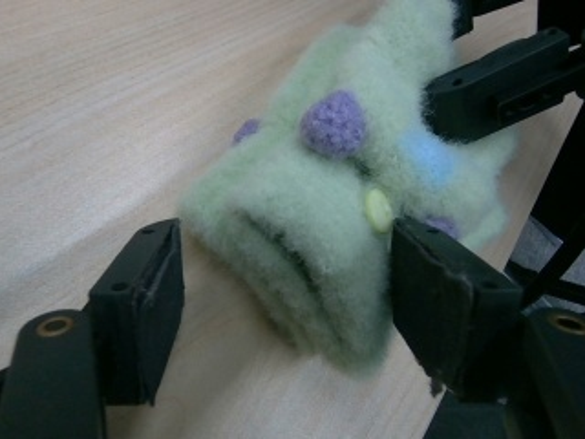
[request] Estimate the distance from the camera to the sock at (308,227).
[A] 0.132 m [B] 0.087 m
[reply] B
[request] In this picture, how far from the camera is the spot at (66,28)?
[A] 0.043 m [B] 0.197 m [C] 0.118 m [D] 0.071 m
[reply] C
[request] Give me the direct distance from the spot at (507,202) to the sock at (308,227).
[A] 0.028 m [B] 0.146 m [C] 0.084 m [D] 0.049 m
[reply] B
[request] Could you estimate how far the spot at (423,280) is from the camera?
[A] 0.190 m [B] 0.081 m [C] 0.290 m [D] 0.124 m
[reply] B
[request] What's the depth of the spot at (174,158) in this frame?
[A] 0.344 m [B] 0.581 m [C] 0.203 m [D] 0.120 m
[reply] D
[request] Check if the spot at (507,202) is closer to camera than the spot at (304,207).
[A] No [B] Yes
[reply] A
